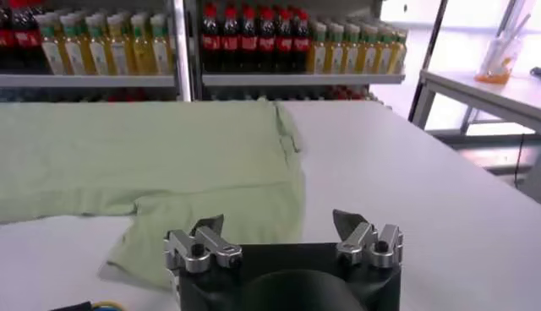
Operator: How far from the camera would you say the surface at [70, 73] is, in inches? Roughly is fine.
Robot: 40 in
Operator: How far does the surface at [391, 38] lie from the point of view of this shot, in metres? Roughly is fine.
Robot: 1.18 m
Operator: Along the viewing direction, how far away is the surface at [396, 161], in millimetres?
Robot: 436 mm
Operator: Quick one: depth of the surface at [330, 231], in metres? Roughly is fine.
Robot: 0.30 m
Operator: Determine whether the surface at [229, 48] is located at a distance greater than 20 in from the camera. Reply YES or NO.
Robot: YES
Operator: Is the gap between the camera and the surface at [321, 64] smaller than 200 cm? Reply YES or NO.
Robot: YES
